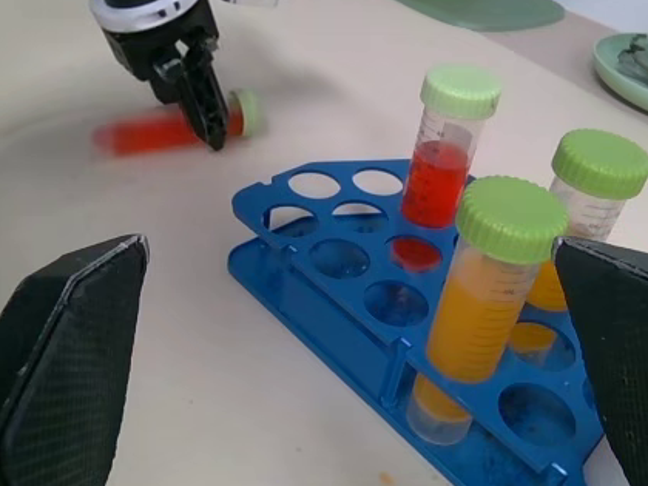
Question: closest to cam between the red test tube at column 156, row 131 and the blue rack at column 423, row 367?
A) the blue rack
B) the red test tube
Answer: A

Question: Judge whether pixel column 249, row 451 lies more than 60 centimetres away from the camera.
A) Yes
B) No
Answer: B

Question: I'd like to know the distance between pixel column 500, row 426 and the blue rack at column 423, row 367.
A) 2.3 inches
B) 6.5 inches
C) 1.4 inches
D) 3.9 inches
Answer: C

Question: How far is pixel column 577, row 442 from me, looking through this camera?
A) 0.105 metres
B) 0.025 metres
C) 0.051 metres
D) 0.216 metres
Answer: D

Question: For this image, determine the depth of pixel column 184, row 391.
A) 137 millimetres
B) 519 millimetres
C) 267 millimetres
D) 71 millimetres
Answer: C

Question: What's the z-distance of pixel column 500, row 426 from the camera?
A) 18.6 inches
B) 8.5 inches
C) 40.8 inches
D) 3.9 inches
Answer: B

